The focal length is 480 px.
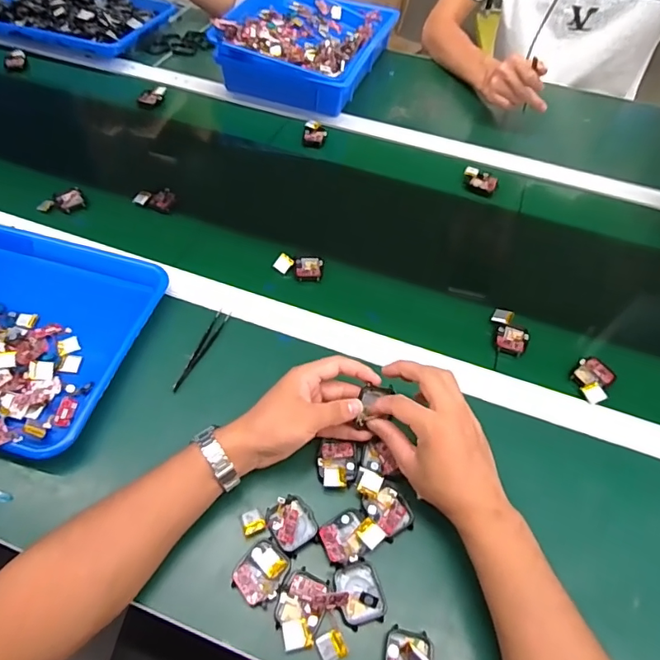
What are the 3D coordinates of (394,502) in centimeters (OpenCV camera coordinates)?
(5.9, 15.9, 44.6)

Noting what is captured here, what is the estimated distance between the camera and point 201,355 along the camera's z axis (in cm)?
52.4

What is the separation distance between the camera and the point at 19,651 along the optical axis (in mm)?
315

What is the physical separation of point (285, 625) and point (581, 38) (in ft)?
3.548

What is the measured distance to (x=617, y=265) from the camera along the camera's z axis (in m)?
1.082

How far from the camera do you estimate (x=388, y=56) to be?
0.977 metres

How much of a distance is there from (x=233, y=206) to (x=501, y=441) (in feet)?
3.583

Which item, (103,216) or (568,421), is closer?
(568,421)

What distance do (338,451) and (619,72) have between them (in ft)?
3.089

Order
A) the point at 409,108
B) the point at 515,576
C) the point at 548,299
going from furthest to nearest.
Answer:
the point at 548,299 → the point at 409,108 → the point at 515,576

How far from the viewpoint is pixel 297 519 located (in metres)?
0.431

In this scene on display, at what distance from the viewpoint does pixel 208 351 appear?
528 millimetres

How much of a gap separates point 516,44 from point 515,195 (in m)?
0.428

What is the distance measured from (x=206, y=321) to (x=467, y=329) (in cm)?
30.8

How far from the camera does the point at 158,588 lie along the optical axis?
388 millimetres

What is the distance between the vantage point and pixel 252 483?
1.464 feet

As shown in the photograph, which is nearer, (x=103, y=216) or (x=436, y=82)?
(x=103, y=216)

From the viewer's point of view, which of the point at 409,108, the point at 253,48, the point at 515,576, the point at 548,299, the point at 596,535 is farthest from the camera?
the point at 548,299

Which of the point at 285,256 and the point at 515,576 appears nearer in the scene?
the point at 515,576

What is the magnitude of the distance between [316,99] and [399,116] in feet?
0.518

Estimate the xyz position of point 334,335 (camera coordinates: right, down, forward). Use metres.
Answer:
(0.005, 0.006, 0.582)

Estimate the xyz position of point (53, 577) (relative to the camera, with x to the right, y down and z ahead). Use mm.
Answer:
(-198, 177, 336)

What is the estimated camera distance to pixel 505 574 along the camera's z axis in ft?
1.207
